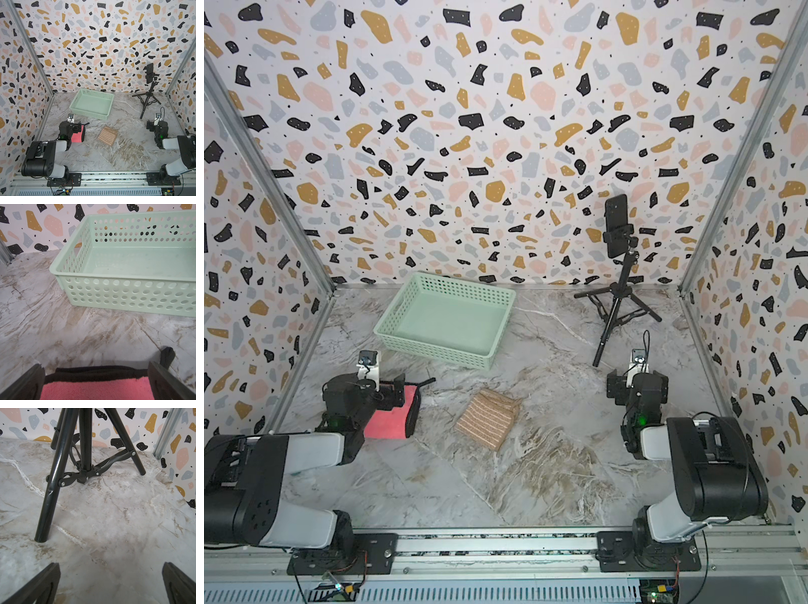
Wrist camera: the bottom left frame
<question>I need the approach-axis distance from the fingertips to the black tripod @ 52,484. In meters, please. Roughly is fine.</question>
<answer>0.08 m</answer>
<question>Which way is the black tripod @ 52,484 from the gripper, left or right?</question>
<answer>Left</answer>
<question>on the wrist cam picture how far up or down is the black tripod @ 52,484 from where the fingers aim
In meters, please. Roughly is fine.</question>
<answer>0.05 m up</answer>
